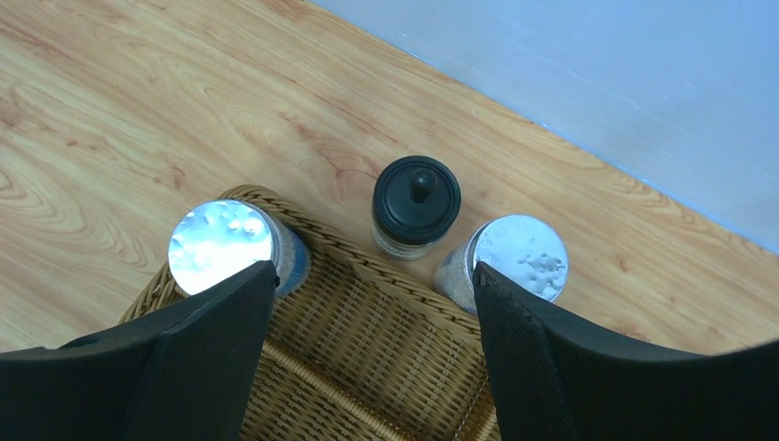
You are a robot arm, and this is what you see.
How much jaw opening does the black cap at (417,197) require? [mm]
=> I'd estimate 61 mm.
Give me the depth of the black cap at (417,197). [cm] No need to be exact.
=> I'd say 26 cm.
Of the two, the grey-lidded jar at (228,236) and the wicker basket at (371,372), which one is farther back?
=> The wicker basket is further away.
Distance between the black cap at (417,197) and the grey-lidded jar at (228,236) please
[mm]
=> approx 119 mm
